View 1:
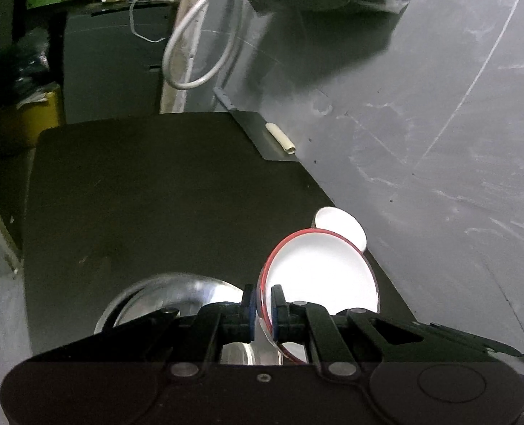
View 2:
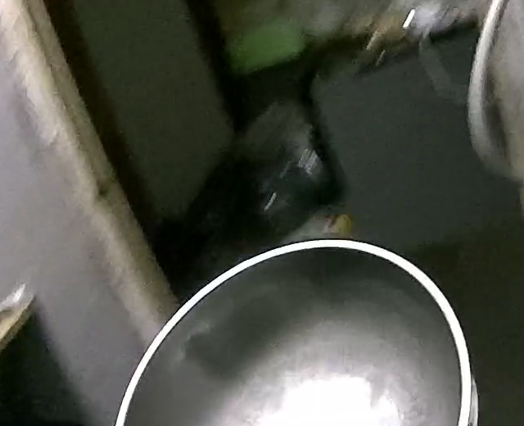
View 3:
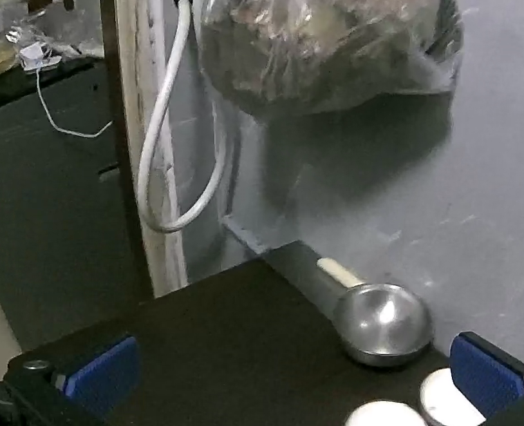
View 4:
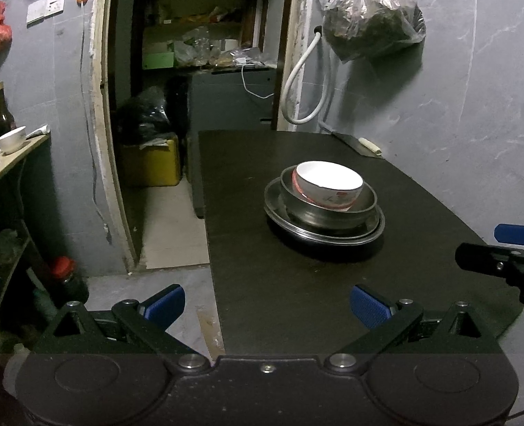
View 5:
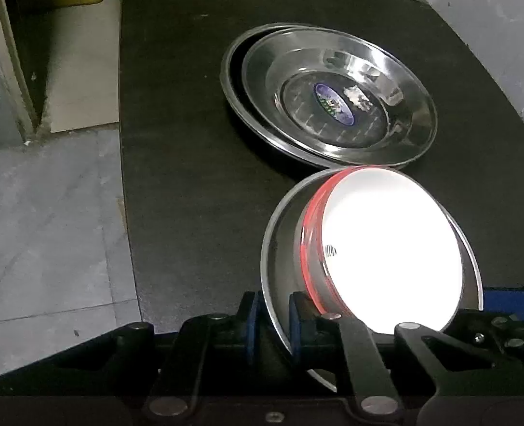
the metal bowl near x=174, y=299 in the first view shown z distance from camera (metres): 0.241
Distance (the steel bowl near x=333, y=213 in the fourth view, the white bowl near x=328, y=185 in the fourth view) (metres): 0.034
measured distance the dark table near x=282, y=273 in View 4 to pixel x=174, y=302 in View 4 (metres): 0.163
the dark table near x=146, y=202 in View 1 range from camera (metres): 0.336
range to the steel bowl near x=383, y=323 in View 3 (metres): 0.576
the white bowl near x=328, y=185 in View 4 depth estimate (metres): 0.284
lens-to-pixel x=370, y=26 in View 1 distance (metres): 0.320
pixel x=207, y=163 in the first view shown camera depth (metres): 0.428
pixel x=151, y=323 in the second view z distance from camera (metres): 1.123
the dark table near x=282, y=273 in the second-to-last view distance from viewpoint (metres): 0.267
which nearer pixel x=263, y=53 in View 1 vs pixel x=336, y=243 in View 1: pixel x=336, y=243 in View 1
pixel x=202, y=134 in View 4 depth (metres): 0.644
